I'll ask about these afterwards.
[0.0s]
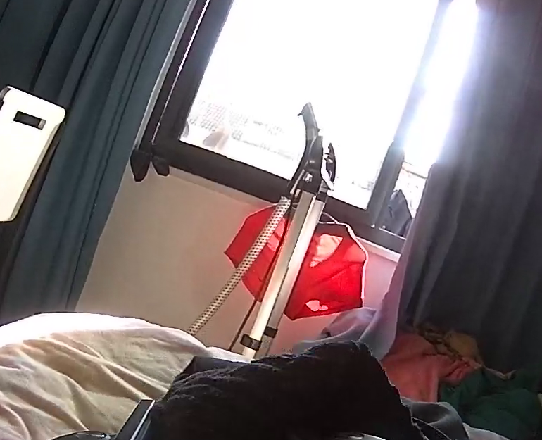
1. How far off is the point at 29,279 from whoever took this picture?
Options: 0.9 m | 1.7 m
1.7 m
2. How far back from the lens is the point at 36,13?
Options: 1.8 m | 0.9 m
1.8 m
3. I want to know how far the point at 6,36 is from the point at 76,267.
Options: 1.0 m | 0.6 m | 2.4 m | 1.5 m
1.0 m
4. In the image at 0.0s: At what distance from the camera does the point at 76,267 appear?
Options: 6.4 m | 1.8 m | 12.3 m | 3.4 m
1.8 m
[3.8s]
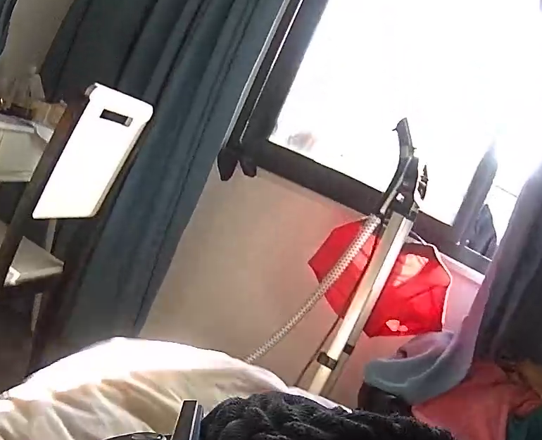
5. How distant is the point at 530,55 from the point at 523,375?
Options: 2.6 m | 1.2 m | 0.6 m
1.2 m
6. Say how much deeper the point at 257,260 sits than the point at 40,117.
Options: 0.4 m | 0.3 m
0.3 m
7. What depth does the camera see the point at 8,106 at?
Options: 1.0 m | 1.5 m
1.5 m
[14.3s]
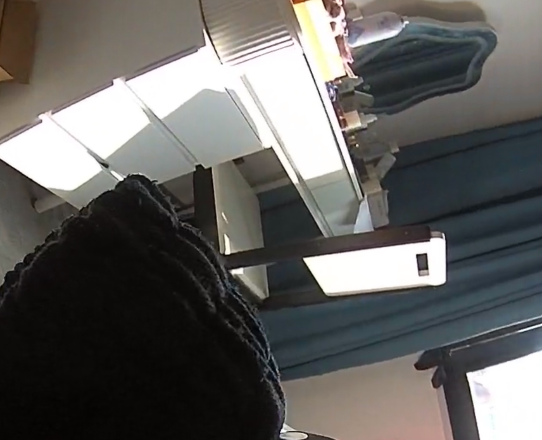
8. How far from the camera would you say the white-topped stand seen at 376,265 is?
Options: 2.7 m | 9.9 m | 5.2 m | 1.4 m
1.4 m
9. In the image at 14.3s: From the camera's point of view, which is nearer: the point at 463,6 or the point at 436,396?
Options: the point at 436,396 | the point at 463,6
the point at 463,6
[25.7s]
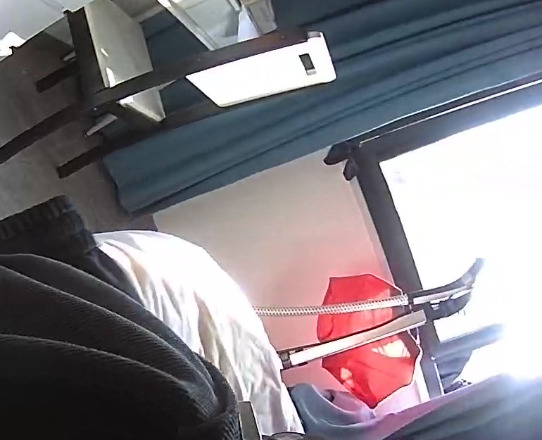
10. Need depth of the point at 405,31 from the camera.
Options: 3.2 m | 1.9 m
1.9 m
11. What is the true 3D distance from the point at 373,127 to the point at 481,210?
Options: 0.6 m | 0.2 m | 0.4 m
0.6 m
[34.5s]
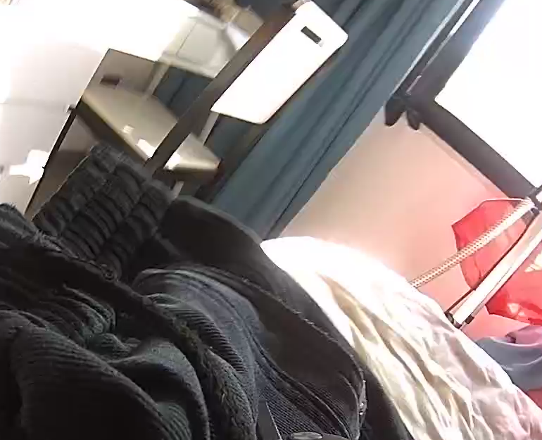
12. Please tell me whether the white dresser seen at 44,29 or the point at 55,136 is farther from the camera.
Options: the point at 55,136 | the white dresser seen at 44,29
the point at 55,136
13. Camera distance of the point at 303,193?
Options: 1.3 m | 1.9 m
1.9 m
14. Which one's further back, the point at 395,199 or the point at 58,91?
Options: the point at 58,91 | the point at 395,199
the point at 395,199
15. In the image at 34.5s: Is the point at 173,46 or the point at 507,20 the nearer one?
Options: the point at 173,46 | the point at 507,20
the point at 173,46
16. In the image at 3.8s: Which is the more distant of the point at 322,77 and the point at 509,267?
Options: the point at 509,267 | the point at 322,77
the point at 322,77
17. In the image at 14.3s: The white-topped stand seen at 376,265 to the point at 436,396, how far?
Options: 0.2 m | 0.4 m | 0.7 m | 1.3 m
0.7 m
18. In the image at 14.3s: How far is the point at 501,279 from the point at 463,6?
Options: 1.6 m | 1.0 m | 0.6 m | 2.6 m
1.0 m
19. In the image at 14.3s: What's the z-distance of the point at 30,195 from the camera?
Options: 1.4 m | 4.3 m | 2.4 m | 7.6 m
1.4 m
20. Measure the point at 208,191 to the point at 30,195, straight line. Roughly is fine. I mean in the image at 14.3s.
0.5 m
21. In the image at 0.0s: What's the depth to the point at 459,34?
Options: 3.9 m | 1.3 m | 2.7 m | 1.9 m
1.9 m
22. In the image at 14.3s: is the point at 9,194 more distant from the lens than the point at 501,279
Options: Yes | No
No
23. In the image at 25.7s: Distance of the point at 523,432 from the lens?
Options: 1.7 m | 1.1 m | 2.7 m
1.7 m
